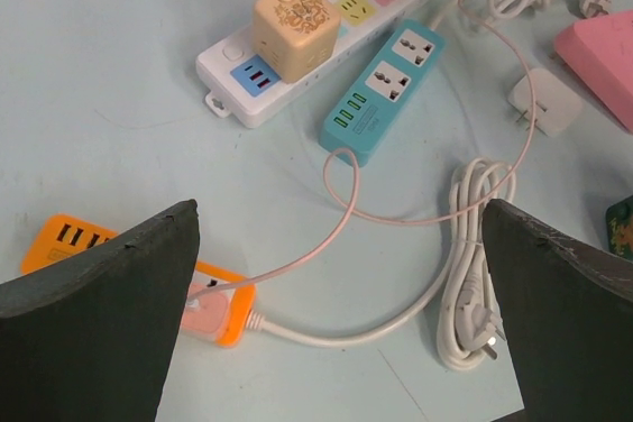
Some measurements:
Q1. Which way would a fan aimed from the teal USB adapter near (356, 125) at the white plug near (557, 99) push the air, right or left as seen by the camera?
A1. Right.

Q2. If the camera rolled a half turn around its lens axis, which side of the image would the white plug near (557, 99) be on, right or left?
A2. Left.

